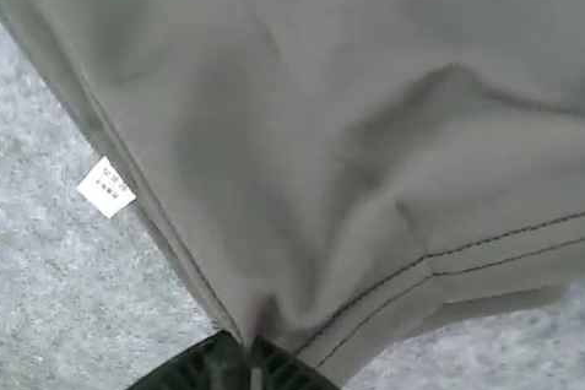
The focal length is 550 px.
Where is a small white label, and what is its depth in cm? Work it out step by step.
Pixel: (104, 185)
Opposite edges: (89, 171), (124, 206)
Apparent span = sqrt((124 - 89)**2 + (206 - 171)**2) = 49 px
Real span ~ 1.5 cm
Distance = focal length * real span / apparent span = 550 * 1.5 / 49 = 16.8 cm
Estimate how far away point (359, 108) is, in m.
0.150
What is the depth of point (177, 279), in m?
0.196
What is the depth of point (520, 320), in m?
0.186
